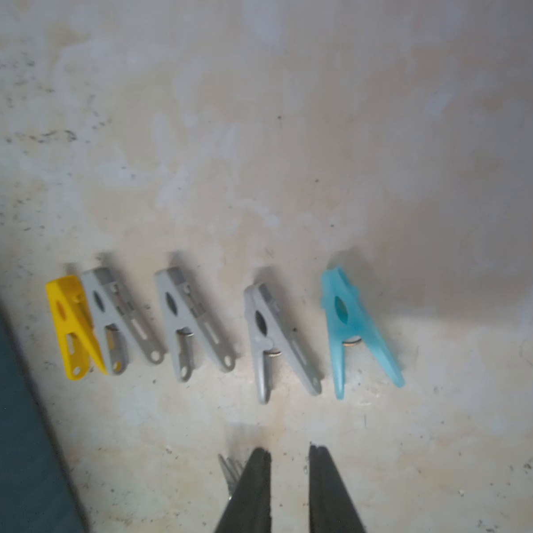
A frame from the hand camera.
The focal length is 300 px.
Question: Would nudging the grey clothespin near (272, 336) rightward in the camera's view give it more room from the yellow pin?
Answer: yes

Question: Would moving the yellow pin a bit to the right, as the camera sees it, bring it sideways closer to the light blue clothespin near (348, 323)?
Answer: yes

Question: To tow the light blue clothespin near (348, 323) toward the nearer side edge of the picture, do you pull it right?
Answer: yes

